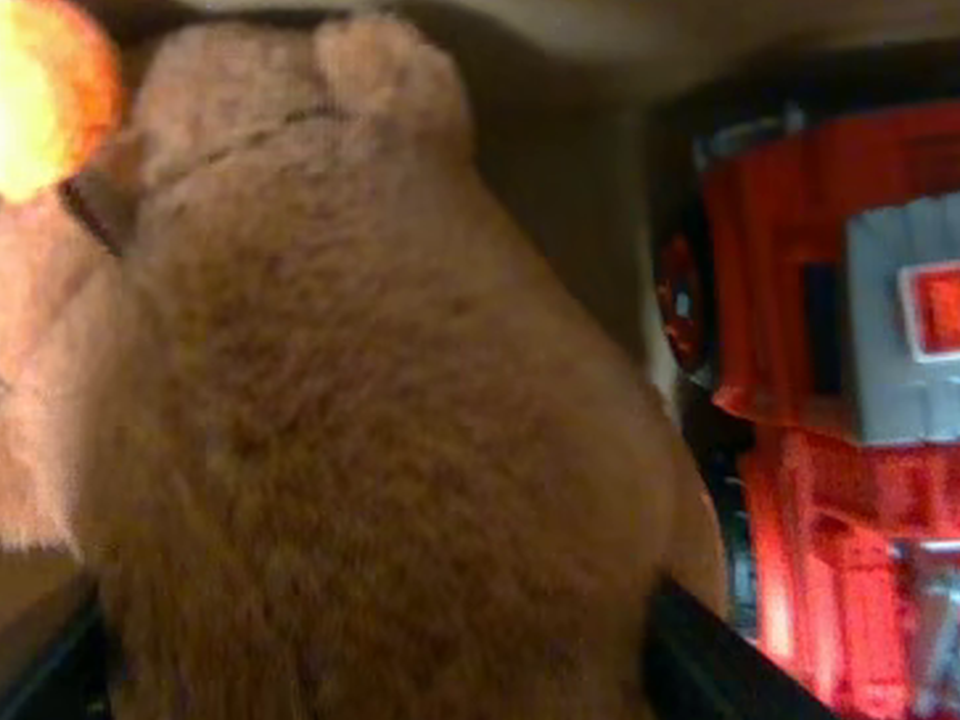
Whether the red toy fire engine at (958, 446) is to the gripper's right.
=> yes
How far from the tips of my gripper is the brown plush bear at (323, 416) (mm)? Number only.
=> 29
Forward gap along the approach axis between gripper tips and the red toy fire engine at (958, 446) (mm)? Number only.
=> 16
